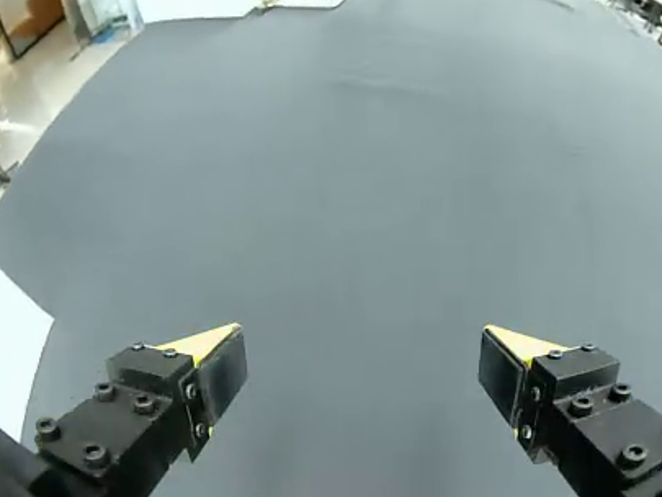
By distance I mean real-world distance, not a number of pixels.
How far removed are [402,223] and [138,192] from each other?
0.29 meters

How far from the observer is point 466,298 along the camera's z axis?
0.876 ft

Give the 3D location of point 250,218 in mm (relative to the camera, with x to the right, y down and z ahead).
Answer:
(-76, -27, 320)

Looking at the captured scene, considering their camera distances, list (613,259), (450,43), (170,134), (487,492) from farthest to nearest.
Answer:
(450,43) > (170,134) > (613,259) > (487,492)

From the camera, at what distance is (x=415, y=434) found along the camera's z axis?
221 mm

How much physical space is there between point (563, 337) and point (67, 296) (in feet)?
1.57

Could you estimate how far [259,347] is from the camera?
262 mm

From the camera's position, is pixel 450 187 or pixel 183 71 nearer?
pixel 450 187

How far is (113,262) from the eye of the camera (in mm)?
307

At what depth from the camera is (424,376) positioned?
0.792 feet

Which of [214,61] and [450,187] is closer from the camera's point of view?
[450,187]

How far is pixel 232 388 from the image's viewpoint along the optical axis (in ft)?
0.34

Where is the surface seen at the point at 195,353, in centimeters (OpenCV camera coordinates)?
(-3.8, 3.0, 8.9)

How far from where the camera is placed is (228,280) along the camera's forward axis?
0.29m

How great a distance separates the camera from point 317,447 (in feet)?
0.73

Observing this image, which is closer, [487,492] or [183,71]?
[487,492]

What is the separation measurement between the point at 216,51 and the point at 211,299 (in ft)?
1.39

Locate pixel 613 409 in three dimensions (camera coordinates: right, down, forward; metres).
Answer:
(0.060, 0.038, 0.050)

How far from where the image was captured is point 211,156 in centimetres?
36.3

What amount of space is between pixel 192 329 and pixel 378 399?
0.16m

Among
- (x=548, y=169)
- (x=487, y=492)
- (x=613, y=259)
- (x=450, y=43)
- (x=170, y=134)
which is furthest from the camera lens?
(x=450, y=43)

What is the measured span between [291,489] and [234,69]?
0.51 metres

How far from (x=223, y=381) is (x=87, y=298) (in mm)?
290
